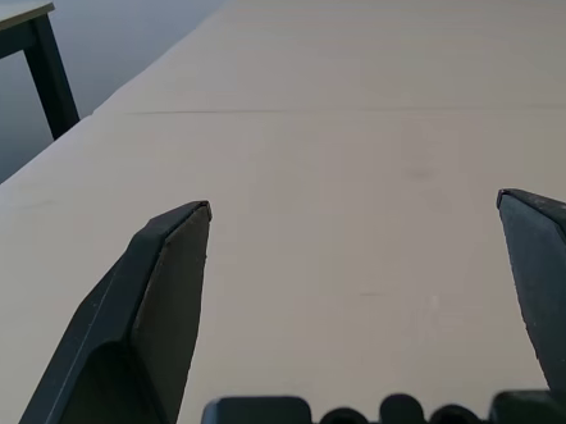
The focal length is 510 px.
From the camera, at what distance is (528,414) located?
61mm

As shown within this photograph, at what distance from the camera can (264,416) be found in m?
0.064

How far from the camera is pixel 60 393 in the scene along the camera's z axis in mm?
71

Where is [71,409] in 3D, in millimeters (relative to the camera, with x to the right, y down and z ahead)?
(-28, 26, 70)

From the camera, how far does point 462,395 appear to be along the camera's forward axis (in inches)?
6.48

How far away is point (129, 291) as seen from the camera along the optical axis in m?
0.086

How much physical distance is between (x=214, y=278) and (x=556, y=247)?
6.18 inches

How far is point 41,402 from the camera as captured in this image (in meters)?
0.070

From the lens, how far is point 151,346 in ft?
0.281

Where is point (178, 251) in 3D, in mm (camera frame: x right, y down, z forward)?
(-21, 8, 102)

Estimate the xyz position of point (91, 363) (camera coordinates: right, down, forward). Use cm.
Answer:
(-2.8, 2.2, 7.6)

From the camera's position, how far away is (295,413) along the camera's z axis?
2.53 inches

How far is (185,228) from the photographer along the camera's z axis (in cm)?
10.6
